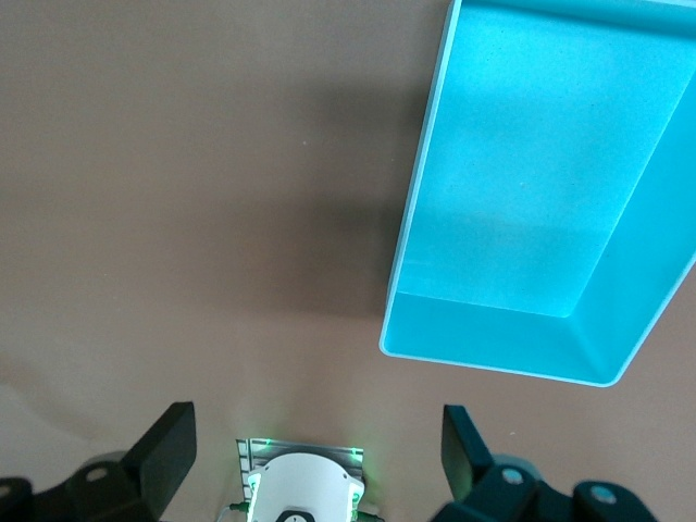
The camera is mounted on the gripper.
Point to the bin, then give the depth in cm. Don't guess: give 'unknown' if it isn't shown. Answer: (489, 337), 45 centimeters
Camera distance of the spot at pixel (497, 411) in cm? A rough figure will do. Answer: about 58 centimeters
